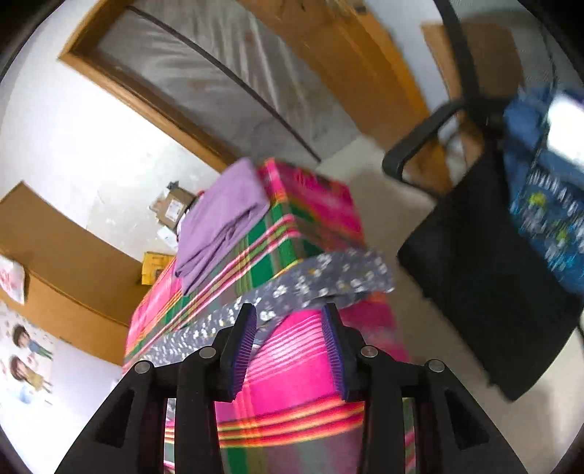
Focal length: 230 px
farther one between the point at (x=393, y=375) and the point at (x=236, y=412)	the point at (x=236, y=412)
sensor-to-point at (x=388, y=91) distance	48 cm
the point at (x=325, y=82) → the point at (x=442, y=187) length	100 cm
distance from camera to the point at (x=325, y=82)	112 cm
nearer to lens (the point at (x=365, y=179) / the point at (x=442, y=187))	the point at (x=442, y=187)
the point at (x=244, y=260) camera depth	31 cm
the point at (x=388, y=91) → the point at (x=244, y=260) length	60 cm
